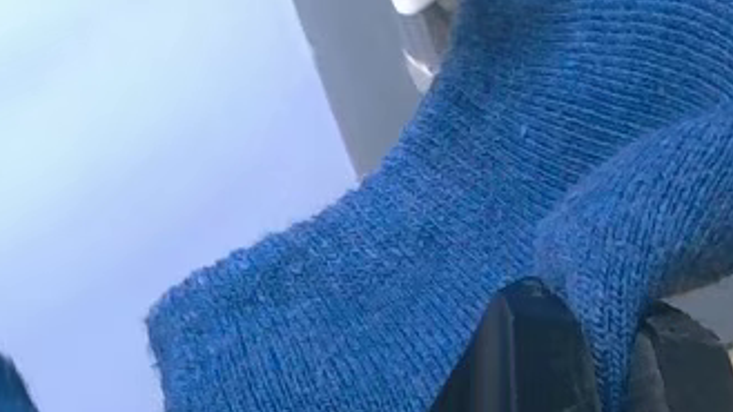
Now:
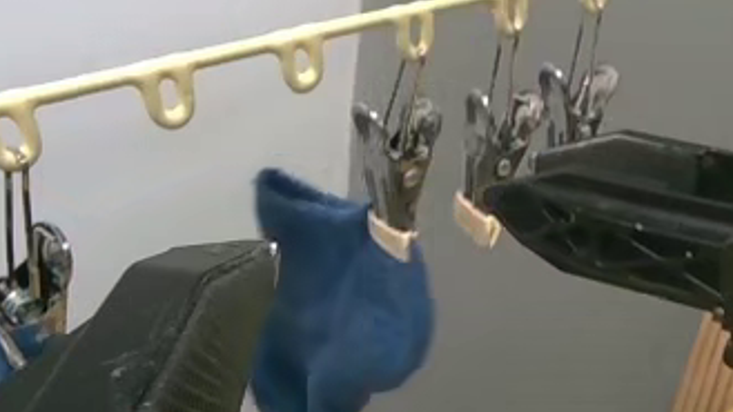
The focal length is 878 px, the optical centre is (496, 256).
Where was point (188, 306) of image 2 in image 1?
on the gripper
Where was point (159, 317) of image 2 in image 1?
on the gripper
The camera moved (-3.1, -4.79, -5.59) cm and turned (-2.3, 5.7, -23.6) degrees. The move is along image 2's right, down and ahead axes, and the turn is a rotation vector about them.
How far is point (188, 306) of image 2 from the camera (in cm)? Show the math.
In image 1: it moves with the camera, so can't triangulate
Depth ~ 7.6 cm
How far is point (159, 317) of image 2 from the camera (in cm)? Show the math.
In image 1: it moves with the camera, so can't triangulate
Depth ~ 7.4 cm
